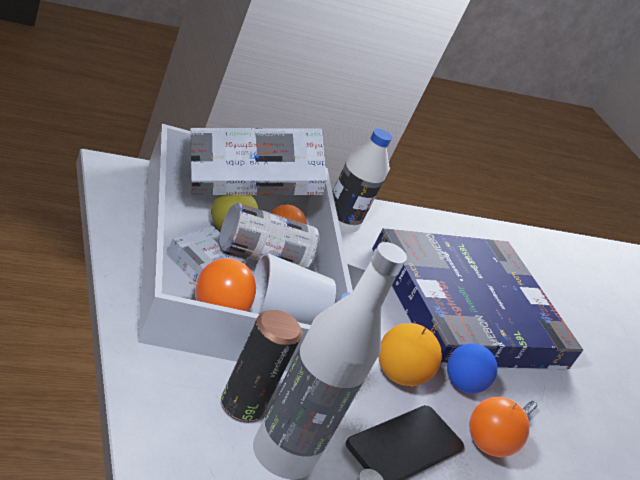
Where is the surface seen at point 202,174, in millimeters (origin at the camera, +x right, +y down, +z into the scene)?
(-159, -89, 1283)

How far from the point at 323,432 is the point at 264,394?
0.300 ft

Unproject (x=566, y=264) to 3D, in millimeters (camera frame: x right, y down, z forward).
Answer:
(432, 43, 1662)

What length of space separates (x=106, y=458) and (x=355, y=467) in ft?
0.935

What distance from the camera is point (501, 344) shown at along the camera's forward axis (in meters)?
1.321

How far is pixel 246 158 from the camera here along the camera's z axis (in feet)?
4.280

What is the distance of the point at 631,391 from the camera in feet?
4.689

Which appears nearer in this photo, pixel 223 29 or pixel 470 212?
pixel 223 29

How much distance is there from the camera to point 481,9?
4463 mm

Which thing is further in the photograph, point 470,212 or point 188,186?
point 470,212

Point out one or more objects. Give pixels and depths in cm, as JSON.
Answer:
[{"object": "phone", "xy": [405, 444], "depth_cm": 114.4}, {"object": "box", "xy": [257, 161], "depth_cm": 130.4}]

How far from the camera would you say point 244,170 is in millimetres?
1294

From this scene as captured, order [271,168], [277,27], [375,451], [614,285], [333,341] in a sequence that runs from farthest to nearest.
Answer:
[277,27] > [614,285] > [271,168] > [375,451] > [333,341]

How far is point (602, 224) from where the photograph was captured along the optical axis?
4058 millimetres

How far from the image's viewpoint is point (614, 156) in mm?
4714

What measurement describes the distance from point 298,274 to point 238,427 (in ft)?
0.714

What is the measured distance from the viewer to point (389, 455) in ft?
3.671

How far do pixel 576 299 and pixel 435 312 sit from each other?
372 millimetres
